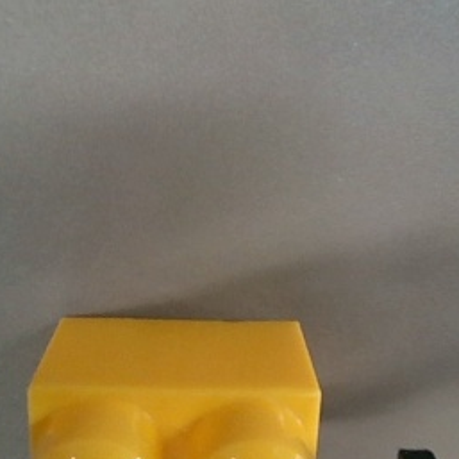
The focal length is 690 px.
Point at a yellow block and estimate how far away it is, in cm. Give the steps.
Pixel: (156, 415)
Opposite edges: (30, 436), (316, 442)
Span in pixels = sqrt((316 - 30)**2 + (442 - 436)**2) = 286 px
True span ~ 6.0 cm
Distance from the camera = focal length * true span / span in pixels = 690 * 6.0 / 286 = 14.5 cm
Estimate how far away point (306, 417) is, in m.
0.148
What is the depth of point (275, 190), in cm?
17.3
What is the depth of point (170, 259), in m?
0.175
